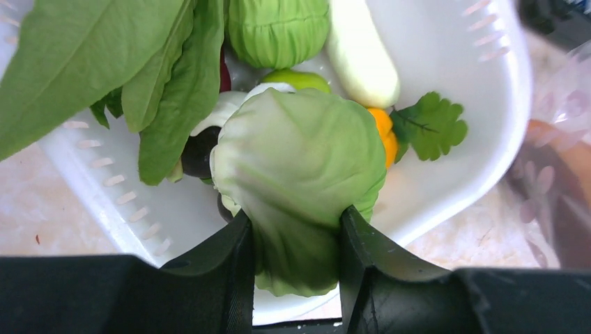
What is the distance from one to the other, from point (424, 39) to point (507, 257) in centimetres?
31.8

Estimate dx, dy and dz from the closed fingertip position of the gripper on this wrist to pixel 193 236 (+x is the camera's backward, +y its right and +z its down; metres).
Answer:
(-0.061, -0.075, 0.029)

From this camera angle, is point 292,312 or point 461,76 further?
point 461,76

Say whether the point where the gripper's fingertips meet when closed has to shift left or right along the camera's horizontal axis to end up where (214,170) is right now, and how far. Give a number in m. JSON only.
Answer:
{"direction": "left", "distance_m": 0.034}

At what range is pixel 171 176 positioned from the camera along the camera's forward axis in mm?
211

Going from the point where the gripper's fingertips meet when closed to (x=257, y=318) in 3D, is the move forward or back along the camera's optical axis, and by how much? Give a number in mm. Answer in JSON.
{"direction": "forward", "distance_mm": 32}

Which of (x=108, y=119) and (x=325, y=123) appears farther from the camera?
(x=108, y=119)

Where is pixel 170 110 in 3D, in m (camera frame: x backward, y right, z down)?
(-0.218, -0.094, -0.041)

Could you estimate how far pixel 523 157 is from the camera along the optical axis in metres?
0.35

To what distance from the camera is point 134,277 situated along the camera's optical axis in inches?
1.44

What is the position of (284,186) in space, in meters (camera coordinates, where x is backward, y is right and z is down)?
(-0.111, -0.006, 0.007)

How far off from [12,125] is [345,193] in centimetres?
15.7

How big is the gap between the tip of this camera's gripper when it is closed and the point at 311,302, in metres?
0.08

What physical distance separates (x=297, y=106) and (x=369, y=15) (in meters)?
0.21

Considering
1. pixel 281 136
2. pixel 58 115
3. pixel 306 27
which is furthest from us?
pixel 306 27

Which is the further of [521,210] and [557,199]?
[521,210]

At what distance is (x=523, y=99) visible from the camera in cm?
20.8

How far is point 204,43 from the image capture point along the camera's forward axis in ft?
0.70

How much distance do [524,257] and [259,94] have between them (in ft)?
1.47

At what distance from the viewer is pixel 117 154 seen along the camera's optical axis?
181mm

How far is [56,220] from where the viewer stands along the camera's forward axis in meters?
0.28

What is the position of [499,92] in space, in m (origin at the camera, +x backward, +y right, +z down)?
(-0.215, 0.143, -0.054)

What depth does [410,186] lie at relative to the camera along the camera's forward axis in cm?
25.3

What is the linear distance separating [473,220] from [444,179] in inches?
7.68

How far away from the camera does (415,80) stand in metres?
0.29

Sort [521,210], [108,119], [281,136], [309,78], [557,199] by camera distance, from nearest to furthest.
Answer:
1. [281,136]
2. [108,119]
3. [309,78]
4. [557,199]
5. [521,210]

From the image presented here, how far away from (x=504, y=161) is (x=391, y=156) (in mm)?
96
